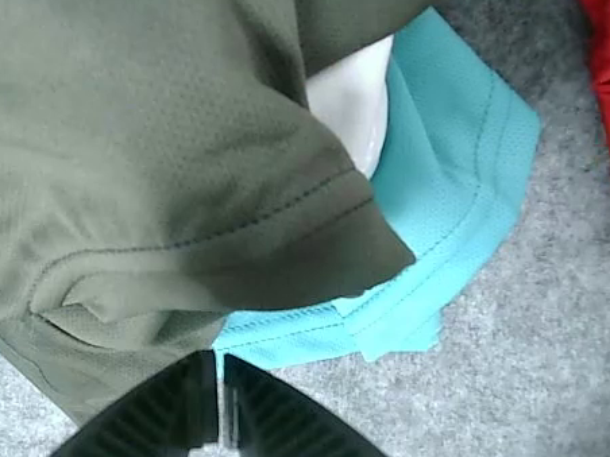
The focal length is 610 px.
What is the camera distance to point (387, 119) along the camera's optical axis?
0.170m

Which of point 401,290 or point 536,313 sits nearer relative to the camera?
point 401,290

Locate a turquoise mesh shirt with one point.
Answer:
[456, 169]

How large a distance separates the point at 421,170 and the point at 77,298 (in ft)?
0.319

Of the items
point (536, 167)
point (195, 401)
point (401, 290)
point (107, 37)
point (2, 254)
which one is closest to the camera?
point (107, 37)

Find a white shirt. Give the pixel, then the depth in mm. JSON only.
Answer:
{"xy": [355, 103], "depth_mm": 142}

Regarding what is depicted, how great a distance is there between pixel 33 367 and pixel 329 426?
0.155m

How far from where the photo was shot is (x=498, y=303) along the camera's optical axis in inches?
8.64

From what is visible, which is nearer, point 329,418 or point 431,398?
point 329,418

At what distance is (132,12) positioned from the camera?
94 millimetres

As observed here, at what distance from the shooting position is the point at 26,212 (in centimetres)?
13.4

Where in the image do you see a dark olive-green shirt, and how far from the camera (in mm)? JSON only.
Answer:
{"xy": [66, 113], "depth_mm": 103}

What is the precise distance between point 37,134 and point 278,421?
0.222 ft

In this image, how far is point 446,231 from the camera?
0.173 m

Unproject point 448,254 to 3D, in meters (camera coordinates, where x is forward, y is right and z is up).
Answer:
(0.176, 0.040, -0.007)

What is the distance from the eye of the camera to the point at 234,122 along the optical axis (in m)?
0.103

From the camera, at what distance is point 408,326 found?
0.187 metres

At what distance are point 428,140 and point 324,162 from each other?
6.1cm

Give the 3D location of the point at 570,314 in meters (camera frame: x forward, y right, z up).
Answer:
(0.221, 0.092, -0.030)

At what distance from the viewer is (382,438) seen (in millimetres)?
231
